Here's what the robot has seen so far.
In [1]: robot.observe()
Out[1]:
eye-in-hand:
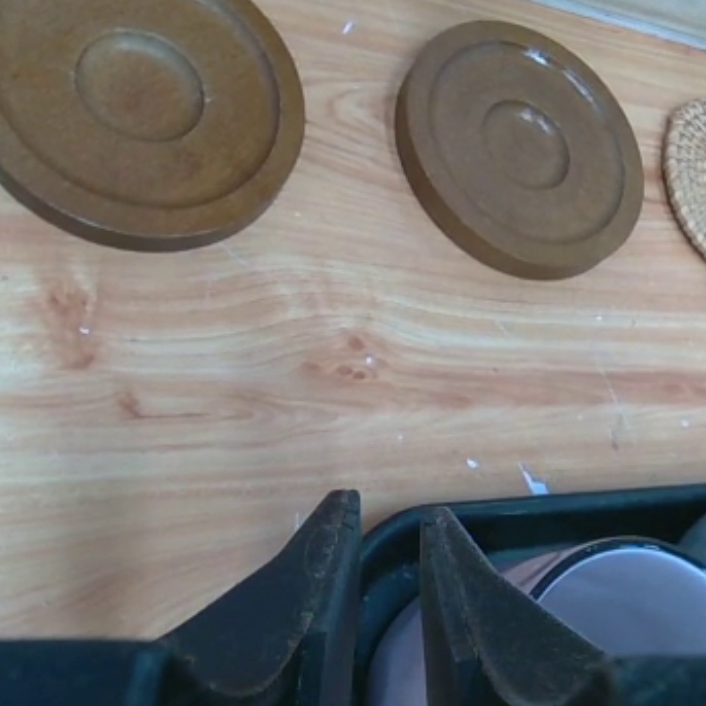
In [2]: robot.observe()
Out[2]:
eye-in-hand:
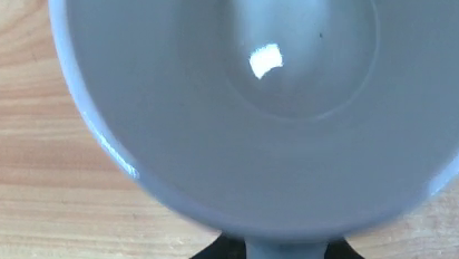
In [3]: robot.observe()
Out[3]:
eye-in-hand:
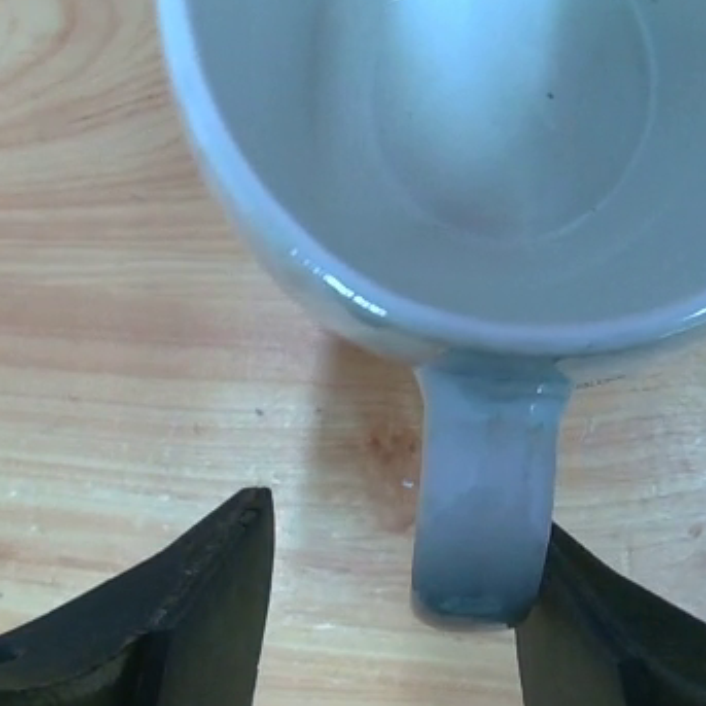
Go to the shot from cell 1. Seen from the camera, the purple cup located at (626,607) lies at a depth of 22 cm.
